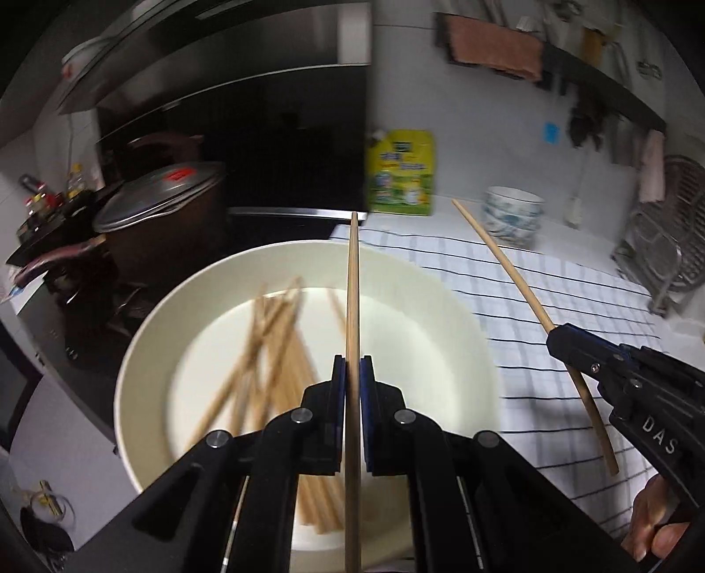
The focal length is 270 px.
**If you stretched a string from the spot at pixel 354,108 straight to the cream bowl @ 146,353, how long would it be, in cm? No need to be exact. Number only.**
45

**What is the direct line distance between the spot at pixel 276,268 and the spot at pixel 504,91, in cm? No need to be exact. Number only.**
52

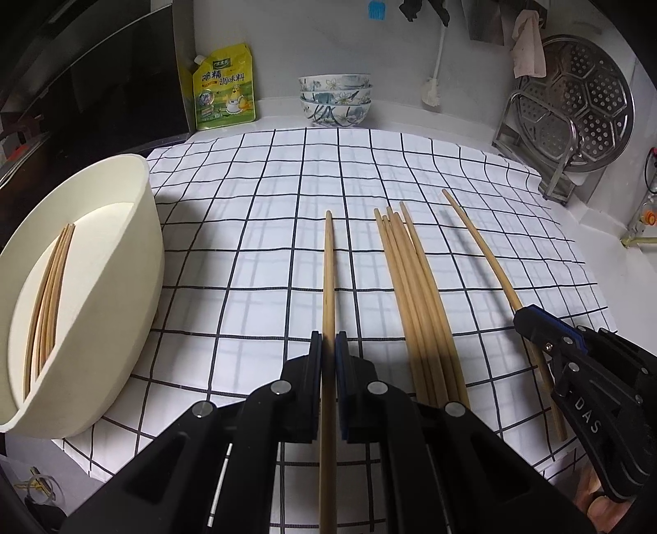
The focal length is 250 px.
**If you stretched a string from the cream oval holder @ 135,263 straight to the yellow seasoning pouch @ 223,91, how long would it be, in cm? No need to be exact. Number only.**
43

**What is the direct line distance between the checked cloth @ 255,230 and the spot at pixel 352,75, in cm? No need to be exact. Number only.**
27

